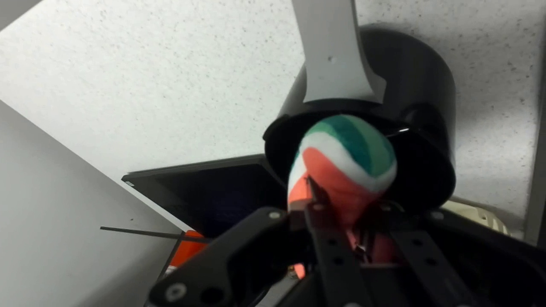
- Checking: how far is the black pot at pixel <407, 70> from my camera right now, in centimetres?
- 16.7 cm
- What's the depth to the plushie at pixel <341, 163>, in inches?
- 4.9 in
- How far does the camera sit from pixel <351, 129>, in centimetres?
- 13.2 cm
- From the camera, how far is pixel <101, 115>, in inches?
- 17.3 in
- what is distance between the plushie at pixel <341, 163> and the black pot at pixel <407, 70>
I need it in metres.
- 0.078 m
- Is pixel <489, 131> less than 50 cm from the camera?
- Yes
